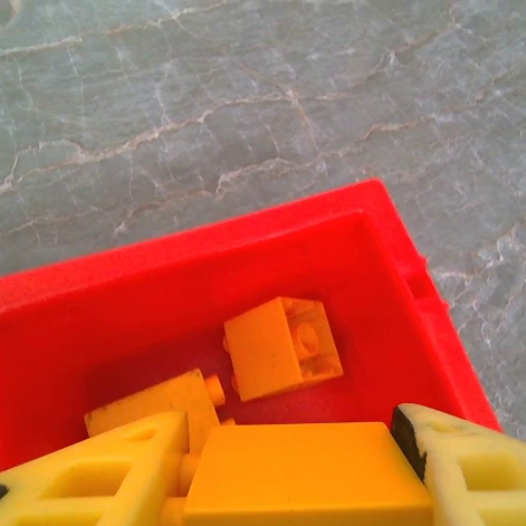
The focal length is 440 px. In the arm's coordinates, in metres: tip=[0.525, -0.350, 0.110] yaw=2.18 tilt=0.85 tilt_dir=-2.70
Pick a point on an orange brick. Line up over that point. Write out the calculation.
Orange brick: pixel (306, 491)
Going straight down, the gripper lands at: (300, 431)
Error right in the image ≈ -0.005 m
Error up in the image ≈ -0.009 m
Image right, in the arm's axes = (cos(yaw), sin(yaw)) = (cos(2.18), sin(2.18)) = (-0.572, 0.820)
Image up, in the arm's axes = (-sin(yaw), cos(yaw)) = (-0.820, -0.572)
Move = error right × image right + error up × image up = -0.005 × (-0.572, 0.820) + (-0.009) × (-0.820, -0.572) = (0.010, 0.001) m
New position = tip + move = (0.525, -0.350) + (0.010, 0.001) = (0.535, -0.349) m
Length of the move = √(0.010² + 0.001²) = 0.010 m
Lined up to begin with (within 0.02 m)? 0.010 < 0.02, so yes
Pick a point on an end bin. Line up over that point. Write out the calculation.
End bin: pixel (434, 324)
Going straight down, the gripper lands at: (300, 431)
Error right in the image ≈ 0.037 m
Error up in the image ≈ 0.028 m
Image right, in the arm's axes = (cos(yaw), sin(yaw)) = (cos(2.18), sin(2.18)) = (-0.572, 0.820)
Image up, in the arm's axes = (-sin(yaw), cos(yaw)) = (-0.820, -0.572)
Move = error right × image right + error up × image up = 0.037 × (-0.572, 0.820) + 0.028 × (-0.820, -0.572) = (-0.044, 0.014) m
New position = tip + move = (0.525, -0.350) + (-0.044, 0.014) = (0.481, -0.336) m
Length of the move = √((-0.044)² + 0.014²) = 0.046 m
Lined up to begin with (within 0.02 m)? 0.046 ≥ 0.02, so no
